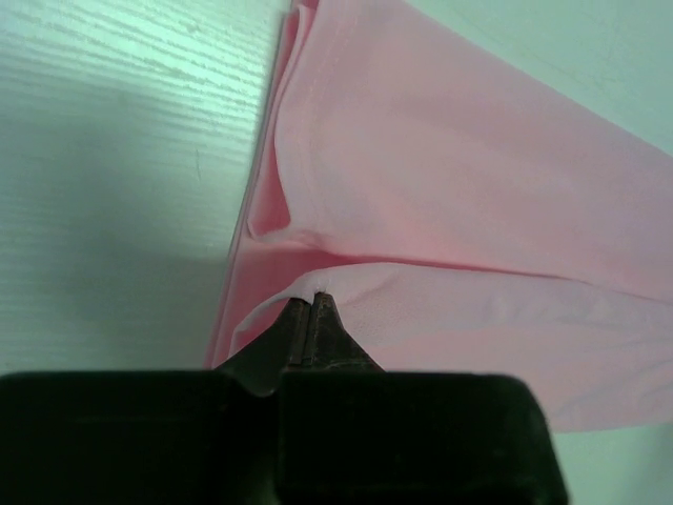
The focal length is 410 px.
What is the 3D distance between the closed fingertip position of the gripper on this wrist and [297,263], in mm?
40

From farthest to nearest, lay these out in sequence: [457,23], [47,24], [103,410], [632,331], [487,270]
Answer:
[632,331] > [487,270] > [457,23] > [47,24] > [103,410]

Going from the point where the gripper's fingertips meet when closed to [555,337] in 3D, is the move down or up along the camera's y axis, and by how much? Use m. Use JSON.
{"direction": "down", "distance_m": 0.040}

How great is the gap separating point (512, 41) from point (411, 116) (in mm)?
66

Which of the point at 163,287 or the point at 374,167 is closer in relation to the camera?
the point at 163,287

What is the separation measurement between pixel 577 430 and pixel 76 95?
412 mm

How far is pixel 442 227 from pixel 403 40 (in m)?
0.09

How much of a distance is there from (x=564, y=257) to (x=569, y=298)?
0.03 m

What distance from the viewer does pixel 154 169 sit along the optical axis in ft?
0.49

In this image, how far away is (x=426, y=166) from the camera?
20.1cm

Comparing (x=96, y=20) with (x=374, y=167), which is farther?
(x=374, y=167)

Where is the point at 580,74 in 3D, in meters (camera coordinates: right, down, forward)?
(0.139, -0.101, 0.225)

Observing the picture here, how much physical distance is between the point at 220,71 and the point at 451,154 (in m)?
0.12

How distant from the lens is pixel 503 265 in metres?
0.25

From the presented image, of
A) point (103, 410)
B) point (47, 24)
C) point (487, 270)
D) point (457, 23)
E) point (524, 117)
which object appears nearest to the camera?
point (103, 410)

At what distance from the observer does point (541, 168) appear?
0.770ft

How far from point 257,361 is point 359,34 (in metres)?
0.14

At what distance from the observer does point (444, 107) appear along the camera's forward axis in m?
0.19

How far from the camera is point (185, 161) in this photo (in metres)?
0.15

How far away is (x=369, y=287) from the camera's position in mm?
208

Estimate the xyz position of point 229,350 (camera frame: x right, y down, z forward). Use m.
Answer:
(-0.044, 0.042, 0.183)

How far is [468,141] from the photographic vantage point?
0.21 metres

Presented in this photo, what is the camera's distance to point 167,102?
5.68 inches

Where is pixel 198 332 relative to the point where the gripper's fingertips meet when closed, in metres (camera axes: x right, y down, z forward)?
(-0.050, 0.016, 0.026)

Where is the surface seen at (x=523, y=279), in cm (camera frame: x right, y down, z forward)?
(12.2, 1.4, 25.8)

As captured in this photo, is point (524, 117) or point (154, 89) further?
point (524, 117)

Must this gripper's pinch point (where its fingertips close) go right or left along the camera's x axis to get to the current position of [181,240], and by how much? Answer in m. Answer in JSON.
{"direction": "left", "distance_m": 0.052}
